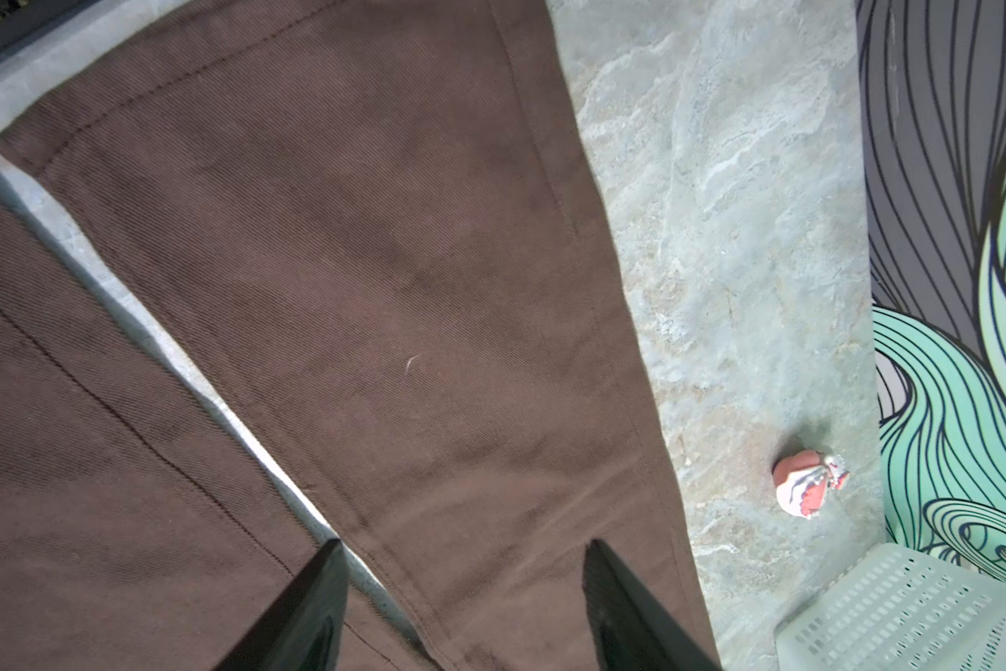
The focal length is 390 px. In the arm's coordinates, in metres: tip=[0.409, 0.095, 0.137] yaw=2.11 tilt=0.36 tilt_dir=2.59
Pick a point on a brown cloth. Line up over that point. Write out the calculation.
Brown cloth: pixel (313, 161)
Going straight down, the gripper lands at: (385, 364)
Gap right in the image ≈ -0.027 m
Gap up in the image ≈ 0.094 m
Image right, in the arm's axes = (cos(yaw), sin(yaw)) = (cos(2.11), sin(2.11)) = (-0.513, 0.858)
Image up, in the arm's axes = (-sin(yaw), cos(yaw)) = (-0.858, -0.513)
Move = gap right × image right + gap up × image up = -0.027 × (-0.513, 0.858) + 0.094 × (-0.858, -0.513) = (-0.067, -0.071) m
Target = tip + move = (0.409, 0.095) + (-0.067, -0.071) = (0.342, 0.024) m
Length of the move = √((-0.067)² + (-0.071)²) = 0.098 m
Lined up to begin with (within 0.02 m)? 0.098 ≥ 0.02, so no
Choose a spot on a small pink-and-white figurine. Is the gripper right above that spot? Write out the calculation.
Small pink-and-white figurine: pixel (807, 473)
Going straight down, the gripper lands at: (385, 364)
Gap right in the image ≈ 0.340 m
Gap up in the image ≈ -0.124 m
Image right, in the arm's axes = (cos(yaw), sin(yaw)) = (cos(2.11), sin(2.11)) = (-0.513, 0.858)
Image up, in the arm's axes = (-sin(yaw), cos(yaw)) = (-0.858, -0.513)
Move = gap right × image right + gap up × image up = 0.340 × (-0.513, 0.858) + (-0.124) × (-0.858, -0.513) = (-0.068, 0.355) m
Target = tip + move = (0.409, 0.095) + (-0.068, 0.355) = (0.341, 0.450) m
Length of the move = √((-0.068)² + 0.355²) = 0.361 m
Lined up (within 0.02 m)? 0.361 ≥ 0.02, so no
